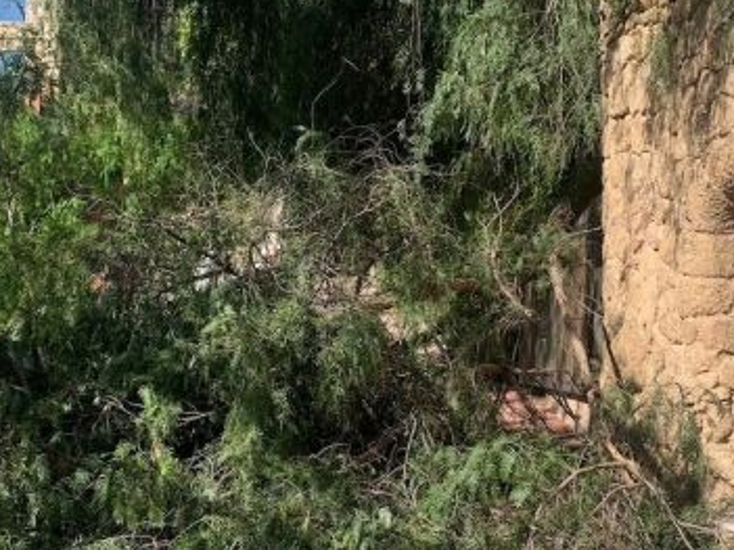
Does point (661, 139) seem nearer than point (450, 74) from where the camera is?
Yes

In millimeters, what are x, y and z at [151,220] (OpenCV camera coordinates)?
(-1274, -321, 7402)

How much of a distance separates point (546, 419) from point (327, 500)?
1948mm

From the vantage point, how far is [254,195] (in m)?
7.43

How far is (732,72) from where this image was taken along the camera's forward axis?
5909mm

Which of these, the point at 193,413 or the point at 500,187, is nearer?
the point at 193,413

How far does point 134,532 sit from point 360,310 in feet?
5.45

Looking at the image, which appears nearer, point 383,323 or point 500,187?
point 383,323

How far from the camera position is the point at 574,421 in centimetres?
737

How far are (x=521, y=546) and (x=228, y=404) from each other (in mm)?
1798

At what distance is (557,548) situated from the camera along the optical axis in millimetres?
5652

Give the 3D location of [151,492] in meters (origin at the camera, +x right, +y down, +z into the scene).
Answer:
(-1.03, 1.04, 5.96)

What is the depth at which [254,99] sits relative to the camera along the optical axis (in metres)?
10.0

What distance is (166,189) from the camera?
8003mm

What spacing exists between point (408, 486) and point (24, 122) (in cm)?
400

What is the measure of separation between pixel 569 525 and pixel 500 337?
1643 mm

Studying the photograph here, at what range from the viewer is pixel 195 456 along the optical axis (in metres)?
6.39

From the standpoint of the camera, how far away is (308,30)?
383 inches

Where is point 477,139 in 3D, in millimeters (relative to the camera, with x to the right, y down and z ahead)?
(731, -894, 8161)

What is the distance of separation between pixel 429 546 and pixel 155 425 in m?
1.54

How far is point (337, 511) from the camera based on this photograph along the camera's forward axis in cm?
594
